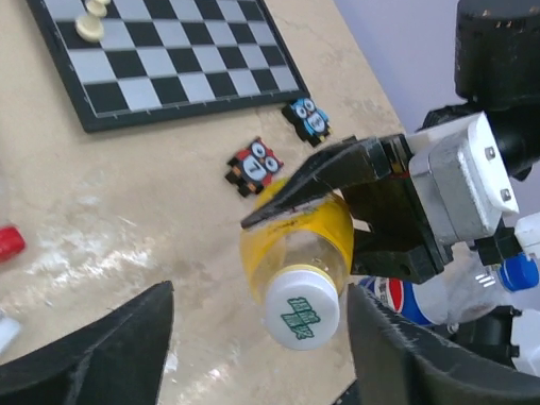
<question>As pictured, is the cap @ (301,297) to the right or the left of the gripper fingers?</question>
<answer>Right.</answer>
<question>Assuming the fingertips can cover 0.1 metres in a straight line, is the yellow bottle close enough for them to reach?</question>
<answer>Yes.</answer>
